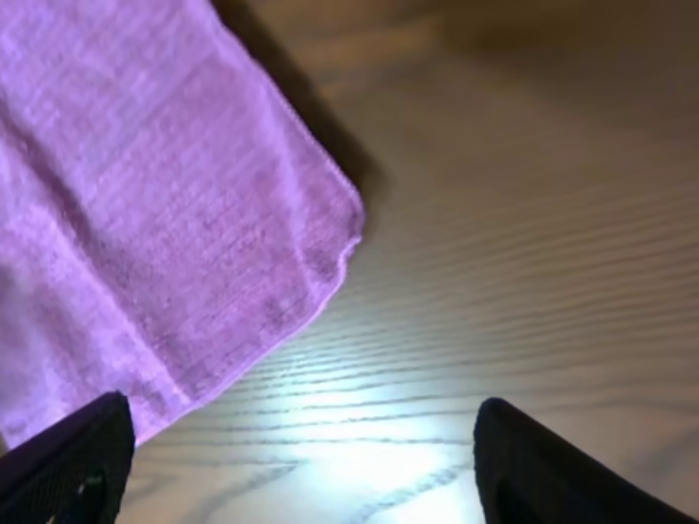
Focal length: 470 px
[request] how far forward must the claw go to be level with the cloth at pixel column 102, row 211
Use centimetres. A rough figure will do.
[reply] 17
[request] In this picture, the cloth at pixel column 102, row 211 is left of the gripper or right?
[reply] left
